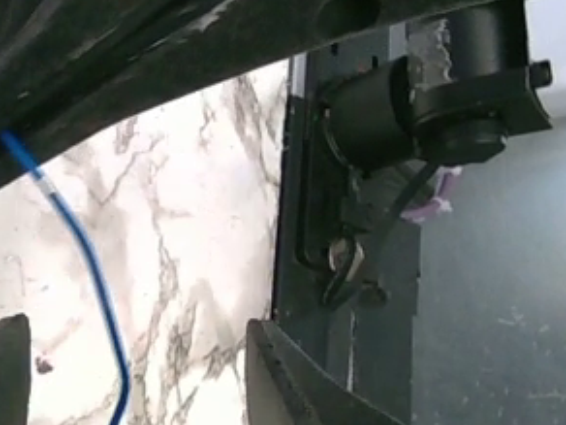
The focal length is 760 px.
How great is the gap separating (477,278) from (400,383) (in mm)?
124

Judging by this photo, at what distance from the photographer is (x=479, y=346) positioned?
23.12 inches

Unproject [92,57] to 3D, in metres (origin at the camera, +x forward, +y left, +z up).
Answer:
(0.107, 0.027, 0.022)

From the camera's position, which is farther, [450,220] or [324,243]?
[450,220]

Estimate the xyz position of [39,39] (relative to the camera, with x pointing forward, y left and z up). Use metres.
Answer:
(0.102, 0.033, 0.024)

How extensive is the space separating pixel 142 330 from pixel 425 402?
0.756 feet

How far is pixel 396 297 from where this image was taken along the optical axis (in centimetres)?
53.3

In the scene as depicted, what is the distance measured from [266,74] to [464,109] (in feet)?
0.442

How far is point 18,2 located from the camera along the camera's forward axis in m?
0.110

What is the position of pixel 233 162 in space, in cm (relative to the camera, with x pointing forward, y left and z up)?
(45.9, 3.0, 3.0)

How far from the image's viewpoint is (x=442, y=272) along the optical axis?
57.4 cm

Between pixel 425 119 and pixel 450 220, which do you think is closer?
pixel 425 119

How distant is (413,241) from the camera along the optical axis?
55.8cm

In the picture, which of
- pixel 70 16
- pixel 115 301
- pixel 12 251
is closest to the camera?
pixel 70 16

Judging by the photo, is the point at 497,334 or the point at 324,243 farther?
the point at 497,334

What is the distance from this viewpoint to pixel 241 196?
1.502ft

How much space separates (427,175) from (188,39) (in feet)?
1.578

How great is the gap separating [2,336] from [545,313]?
0.596 m

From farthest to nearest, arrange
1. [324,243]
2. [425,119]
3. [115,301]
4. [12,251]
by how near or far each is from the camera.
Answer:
[324,243] > [425,119] > [115,301] > [12,251]

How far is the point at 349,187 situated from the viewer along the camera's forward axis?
0.510m

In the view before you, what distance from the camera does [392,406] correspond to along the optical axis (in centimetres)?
50.9

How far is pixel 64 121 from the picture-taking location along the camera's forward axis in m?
0.112

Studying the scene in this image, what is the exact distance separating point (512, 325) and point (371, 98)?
24.7 cm
